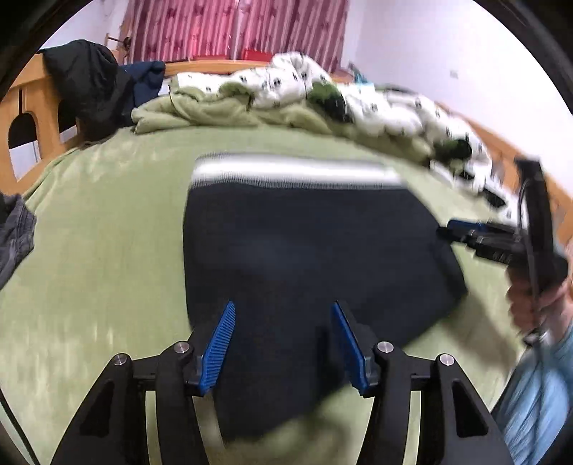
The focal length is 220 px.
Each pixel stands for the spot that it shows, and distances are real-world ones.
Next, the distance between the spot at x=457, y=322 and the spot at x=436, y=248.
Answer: The distance from the spot at x=457, y=322 to the spot at x=436, y=248 is 10.3 cm.
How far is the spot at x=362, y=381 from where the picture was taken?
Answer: The z-distance from the camera to the spot at x=362, y=381 is 6.3 cm.
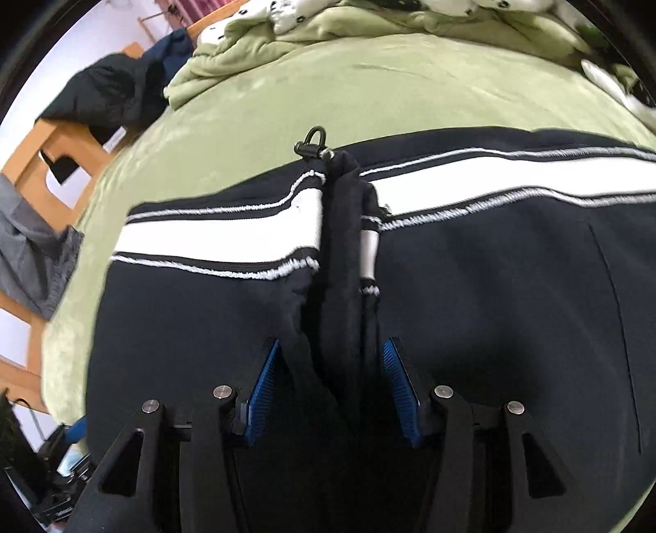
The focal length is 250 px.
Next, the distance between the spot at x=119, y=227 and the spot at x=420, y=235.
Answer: The distance from the spot at x=119, y=227 to the spot at x=420, y=235 is 42.5 cm.
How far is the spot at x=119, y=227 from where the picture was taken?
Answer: The z-distance from the camera to the spot at x=119, y=227 is 29.0 cm.
